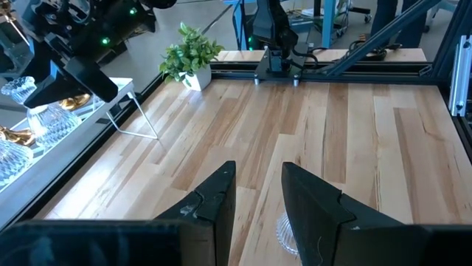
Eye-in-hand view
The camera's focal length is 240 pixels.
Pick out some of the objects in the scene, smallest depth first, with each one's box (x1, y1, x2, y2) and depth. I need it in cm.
gold metal object: [0, 126, 35, 147]; 36.4 cm
green potted plant: [159, 22, 224, 91]; 59.9 cm

